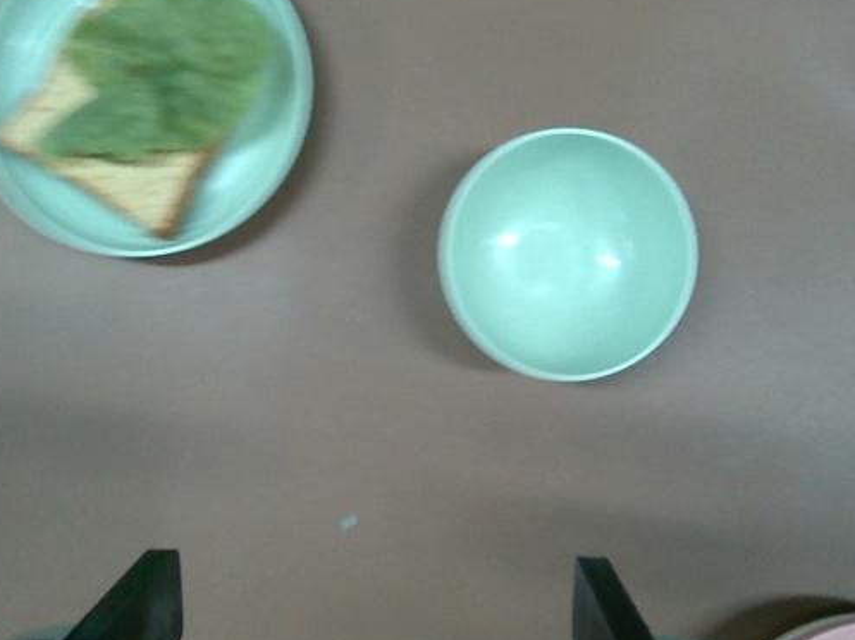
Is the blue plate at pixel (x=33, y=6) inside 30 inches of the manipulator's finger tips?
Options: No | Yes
Yes
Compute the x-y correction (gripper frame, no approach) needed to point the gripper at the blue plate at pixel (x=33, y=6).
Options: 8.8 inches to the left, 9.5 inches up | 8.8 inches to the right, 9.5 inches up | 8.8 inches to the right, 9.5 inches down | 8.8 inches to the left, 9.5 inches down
8.8 inches to the left, 9.5 inches up
